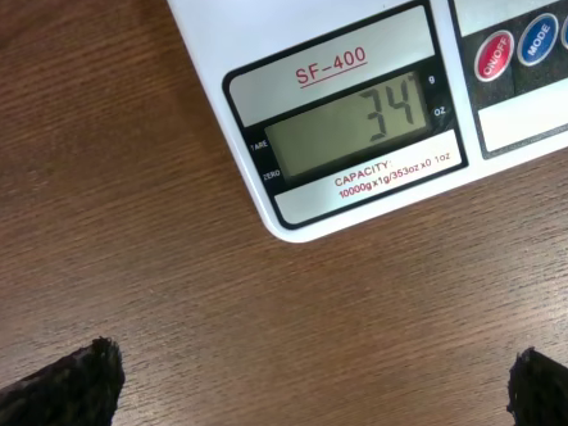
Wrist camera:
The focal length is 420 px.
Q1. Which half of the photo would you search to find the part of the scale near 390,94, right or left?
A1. right

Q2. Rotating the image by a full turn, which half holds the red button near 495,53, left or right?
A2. right

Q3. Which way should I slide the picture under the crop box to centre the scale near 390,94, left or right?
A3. left

